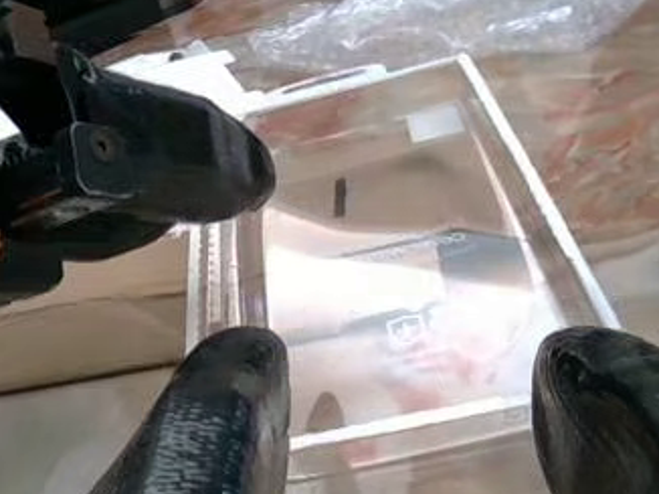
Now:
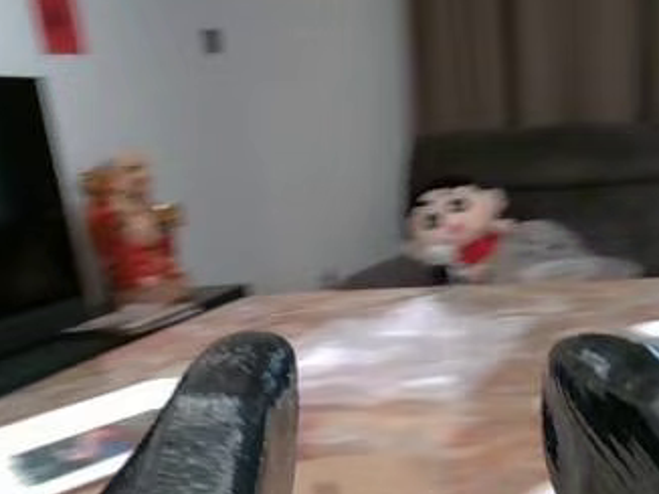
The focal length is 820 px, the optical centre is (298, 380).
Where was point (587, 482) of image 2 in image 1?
on the gripper
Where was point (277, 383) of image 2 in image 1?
on the gripper
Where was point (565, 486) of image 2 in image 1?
on the gripper
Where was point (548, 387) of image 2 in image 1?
on the gripper
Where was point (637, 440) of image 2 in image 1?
on the gripper
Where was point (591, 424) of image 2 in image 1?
on the gripper
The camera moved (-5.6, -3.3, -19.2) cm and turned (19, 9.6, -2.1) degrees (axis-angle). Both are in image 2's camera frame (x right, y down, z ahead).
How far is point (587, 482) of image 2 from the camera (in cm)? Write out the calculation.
In image 1: it moves with the camera, so can't triangulate
Estimated depth ≈ 8.4 cm
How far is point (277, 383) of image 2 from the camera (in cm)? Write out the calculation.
In image 1: it moves with the camera, so can't triangulate
Estimated depth ≈ 8.2 cm
